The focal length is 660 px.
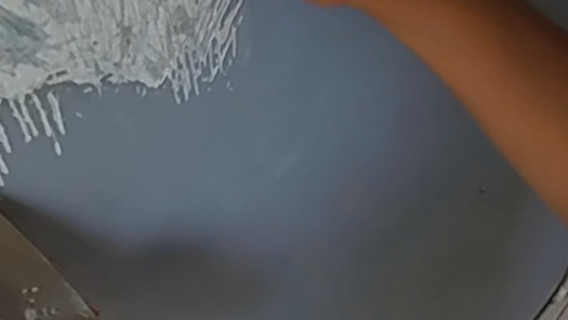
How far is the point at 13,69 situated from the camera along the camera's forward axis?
0.751ft

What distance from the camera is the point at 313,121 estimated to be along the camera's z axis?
0.397 metres

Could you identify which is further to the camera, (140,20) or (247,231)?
(247,231)

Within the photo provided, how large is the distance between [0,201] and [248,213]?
0.497 feet

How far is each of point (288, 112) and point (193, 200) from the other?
0.077 meters

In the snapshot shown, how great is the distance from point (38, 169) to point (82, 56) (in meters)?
0.044

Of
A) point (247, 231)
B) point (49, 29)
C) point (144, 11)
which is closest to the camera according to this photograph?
point (49, 29)

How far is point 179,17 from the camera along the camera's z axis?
0.269m

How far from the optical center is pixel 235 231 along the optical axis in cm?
37.1

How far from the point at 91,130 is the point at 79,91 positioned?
0.058 ft

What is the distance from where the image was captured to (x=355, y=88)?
1.334ft

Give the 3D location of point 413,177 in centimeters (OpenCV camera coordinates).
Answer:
(11.0, 1.5, 55.3)

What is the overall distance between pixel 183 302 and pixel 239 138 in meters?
0.102

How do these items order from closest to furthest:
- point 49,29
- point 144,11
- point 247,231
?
point 49,29
point 144,11
point 247,231

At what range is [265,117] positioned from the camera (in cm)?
34.8

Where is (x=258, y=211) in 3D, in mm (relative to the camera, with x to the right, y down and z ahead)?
(-14, 30, 384)

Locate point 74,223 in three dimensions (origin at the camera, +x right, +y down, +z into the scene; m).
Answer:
(-0.084, 0.027, 0.280)

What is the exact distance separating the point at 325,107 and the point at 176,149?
0.394ft

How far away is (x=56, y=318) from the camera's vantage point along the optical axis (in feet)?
0.789

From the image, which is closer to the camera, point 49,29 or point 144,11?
point 49,29

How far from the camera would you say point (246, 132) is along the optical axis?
33.8 cm

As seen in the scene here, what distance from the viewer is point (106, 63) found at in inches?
9.97
